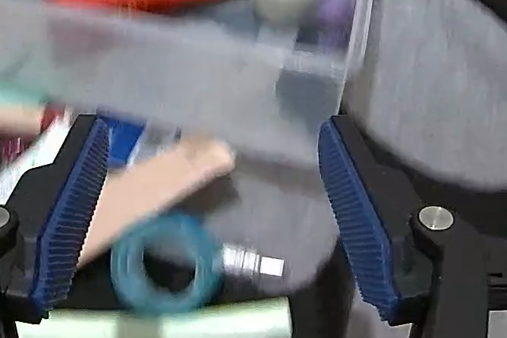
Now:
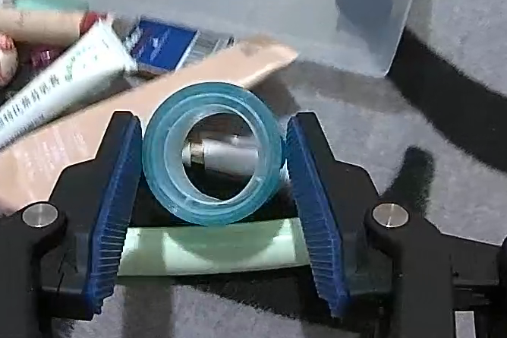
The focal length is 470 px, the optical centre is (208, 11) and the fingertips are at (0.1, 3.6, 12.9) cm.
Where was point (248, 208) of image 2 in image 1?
[198, 299]
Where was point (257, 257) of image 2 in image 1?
out of view
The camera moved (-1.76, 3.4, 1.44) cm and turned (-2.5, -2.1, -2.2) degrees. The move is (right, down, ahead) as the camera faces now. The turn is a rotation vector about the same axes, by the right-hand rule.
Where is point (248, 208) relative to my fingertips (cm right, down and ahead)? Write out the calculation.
Same point in image 1: (198, 299)
Lens distortion: too large to triangulate
Estimated depth ~ 11.6 cm
Right of the camera ~ 1.0 cm
Down from the camera ~ 5.2 cm
From the fingertips = (right, down, depth) - fingertips = (1.0, 5.2, 11.6) - (0.1, 3.6, 12.9) = (0.9, 1.6, -1.3) cm
Would the fingertips close on that exact spot? maybe
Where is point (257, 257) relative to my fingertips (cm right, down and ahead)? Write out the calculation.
Same point in image 1: out of view, so can't triangulate
Estimated depth ~ 12.4 cm
Right of the camera ~ 1.4 cm
Down from the camera ~ 7.2 cm
From the fingertips = (right, down, depth) - fingertips = (1.4, 7.2, 12.4) - (0.1, 3.6, 12.9) = (1.3, 3.6, -0.5) cm
Would the fingertips close on that exact spot? no
